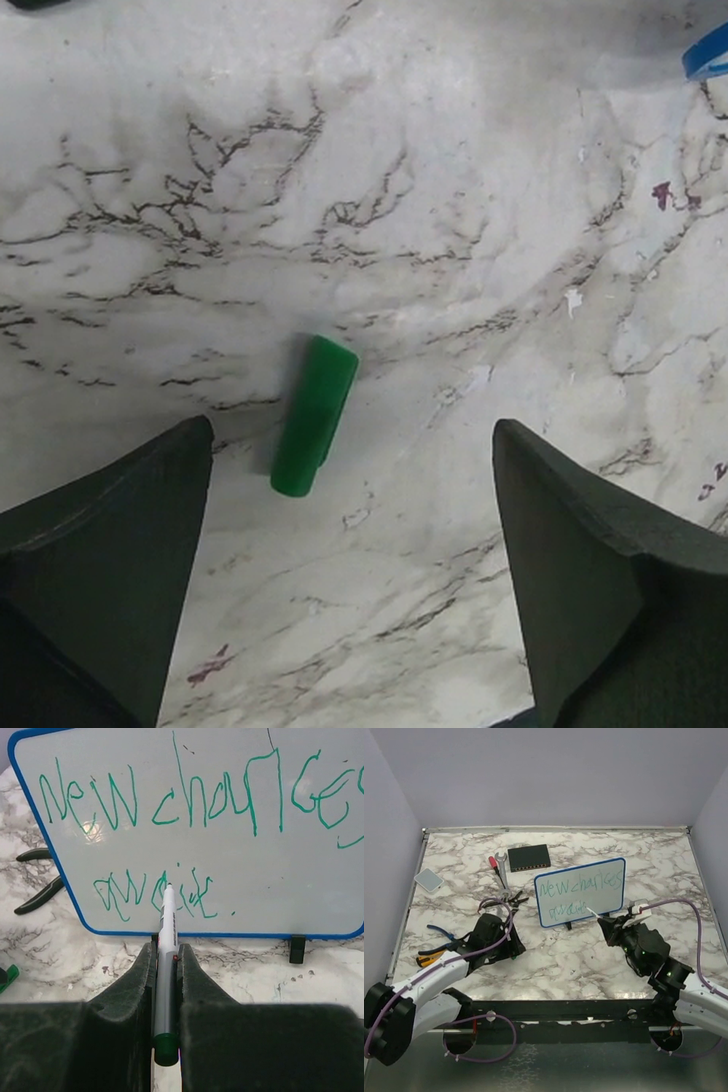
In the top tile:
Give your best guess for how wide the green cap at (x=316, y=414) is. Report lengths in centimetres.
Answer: 1.3 centimetres
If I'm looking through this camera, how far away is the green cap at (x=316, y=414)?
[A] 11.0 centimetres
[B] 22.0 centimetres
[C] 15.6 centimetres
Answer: C
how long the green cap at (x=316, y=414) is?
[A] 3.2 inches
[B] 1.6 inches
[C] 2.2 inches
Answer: B
